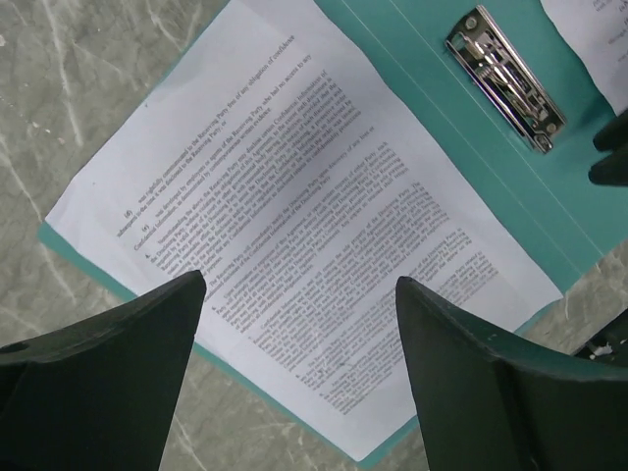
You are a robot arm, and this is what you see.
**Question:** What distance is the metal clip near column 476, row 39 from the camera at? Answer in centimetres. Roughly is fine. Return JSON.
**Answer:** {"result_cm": 23}

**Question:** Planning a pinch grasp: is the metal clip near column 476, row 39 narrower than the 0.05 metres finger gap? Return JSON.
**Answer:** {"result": true}

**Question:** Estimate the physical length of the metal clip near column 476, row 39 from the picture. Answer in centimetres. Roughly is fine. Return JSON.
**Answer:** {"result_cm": 10}

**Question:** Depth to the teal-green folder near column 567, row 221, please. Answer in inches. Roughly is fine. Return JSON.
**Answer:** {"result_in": 11}

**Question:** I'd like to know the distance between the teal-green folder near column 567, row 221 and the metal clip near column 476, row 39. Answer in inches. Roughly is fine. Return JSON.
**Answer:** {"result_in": 6}

